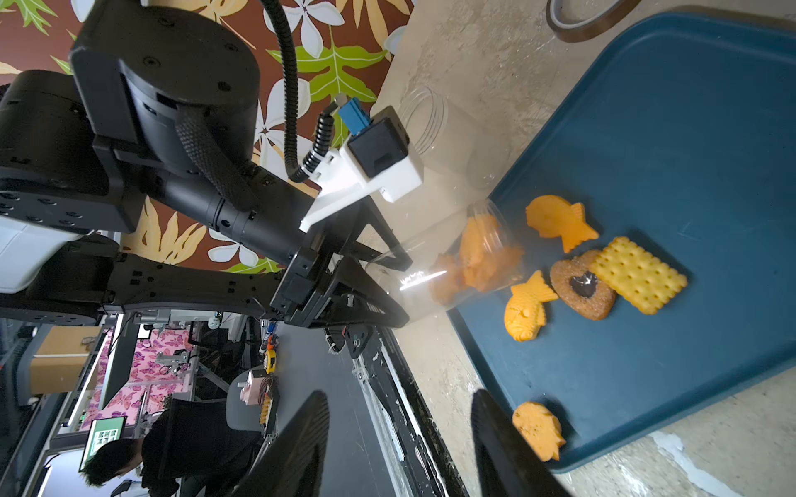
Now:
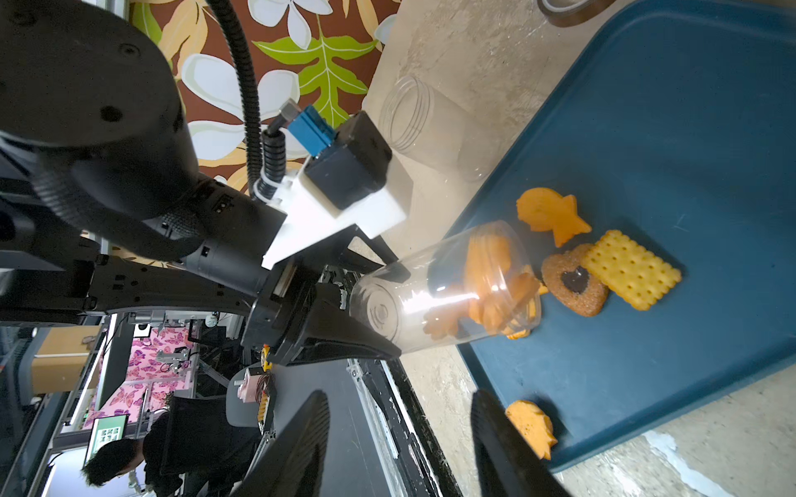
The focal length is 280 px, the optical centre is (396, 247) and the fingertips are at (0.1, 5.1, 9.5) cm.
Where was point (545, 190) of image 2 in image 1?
[554, 198]
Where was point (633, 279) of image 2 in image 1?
[640, 284]
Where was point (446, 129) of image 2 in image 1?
[457, 139]
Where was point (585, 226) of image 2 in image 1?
[593, 233]
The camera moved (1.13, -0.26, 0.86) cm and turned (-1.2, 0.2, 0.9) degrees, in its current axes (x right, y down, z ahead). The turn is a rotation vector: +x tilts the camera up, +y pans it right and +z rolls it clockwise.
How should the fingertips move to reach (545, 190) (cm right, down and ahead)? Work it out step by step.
Match in image 1: (554, 198)
Lens distortion: small
Without the rotation = (554, 198) rotated by (1.2, -0.2, -0.9) degrees = (553, 190)
Parallax in x = 553 - 545 = 8 px, too small to triangulate
Estimated depth: about 24.0 cm
Right of the camera: about 12.8 cm
Down from the camera: about -4.6 cm
From the fingertips = (right, down, depth) - fingertips = (12.8, -4.6, 24.0) - (0.1, 5.1, 9.5) = (12.7, -9.7, 14.5) cm
Is that point where the fingertips would close? no
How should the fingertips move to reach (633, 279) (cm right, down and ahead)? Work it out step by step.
Match in image 1: (640, 284)
Lens distortion: small
Without the rotation = (640, 284) rotated by (1.2, -0.2, -0.9) degrees = (638, 274)
Parallax in x = 638 - 633 = 5 px, too small to triangulate
Estimated depth: about 18.7 cm
Right of the camera: about 15.9 cm
Down from the camera: about 2.0 cm
From the fingertips = (right, down, depth) - fingertips = (15.9, 2.0, 18.7) - (0.1, 5.1, 9.5) = (15.8, -3.1, 9.2) cm
Is that point where the fingertips would close? no
